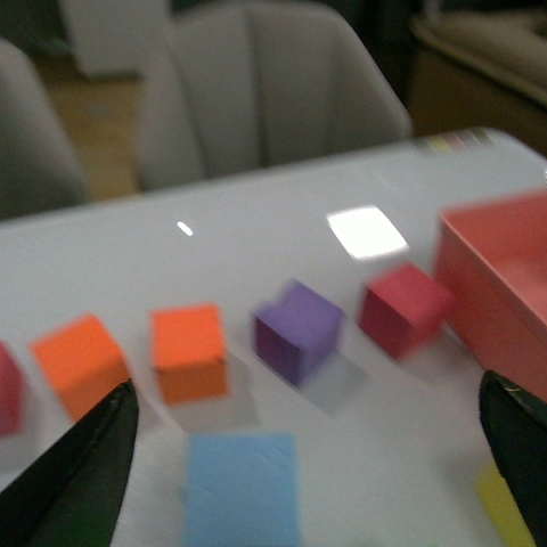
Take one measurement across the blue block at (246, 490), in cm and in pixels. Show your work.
True size ≈ 6.8 cm
Edges: (186, 490), (296, 490)
Size in pixels = 296 - 186 = 110 px
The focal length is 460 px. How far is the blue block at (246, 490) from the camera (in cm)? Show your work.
Depth = focal length · true size / size in pixels = 460 · 6.8 / 110 = 28.4 cm
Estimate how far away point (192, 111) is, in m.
0.788
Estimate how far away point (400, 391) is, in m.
0.401
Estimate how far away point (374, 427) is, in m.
0.376
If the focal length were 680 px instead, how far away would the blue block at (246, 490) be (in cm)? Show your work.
Depth = focal length · true size / size in pixels = 680 · 6.8 / 110 = 42.0 cm
